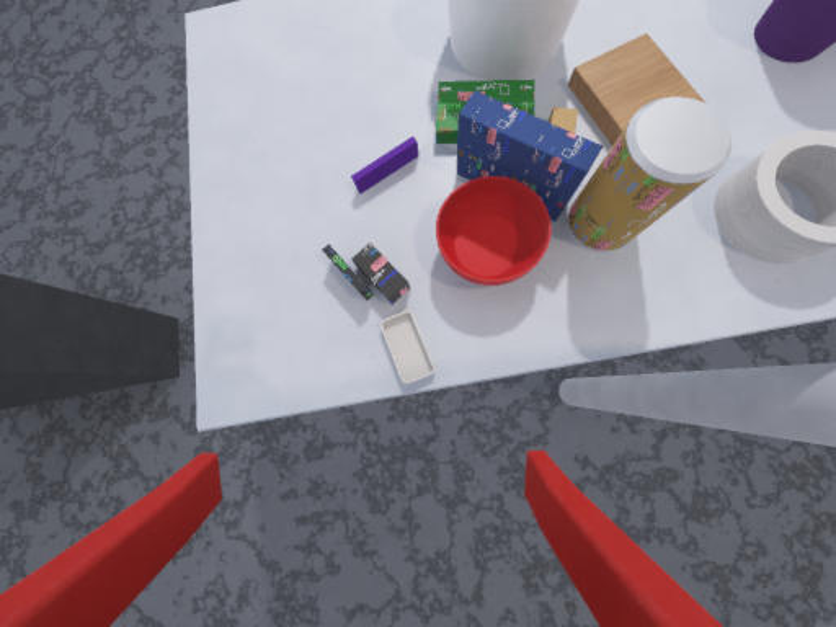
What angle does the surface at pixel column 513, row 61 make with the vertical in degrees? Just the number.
6

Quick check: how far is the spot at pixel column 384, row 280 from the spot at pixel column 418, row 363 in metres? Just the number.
0.086

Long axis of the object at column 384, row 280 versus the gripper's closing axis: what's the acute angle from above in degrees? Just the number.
48

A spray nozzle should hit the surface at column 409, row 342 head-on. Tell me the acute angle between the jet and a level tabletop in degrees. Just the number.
89

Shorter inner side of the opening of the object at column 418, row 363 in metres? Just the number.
0.030

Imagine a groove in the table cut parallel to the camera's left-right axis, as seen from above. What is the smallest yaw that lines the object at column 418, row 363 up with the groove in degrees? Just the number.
68

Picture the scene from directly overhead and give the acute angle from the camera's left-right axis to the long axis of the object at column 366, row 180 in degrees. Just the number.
34

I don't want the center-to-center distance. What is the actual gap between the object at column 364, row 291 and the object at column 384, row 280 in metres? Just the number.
0.006

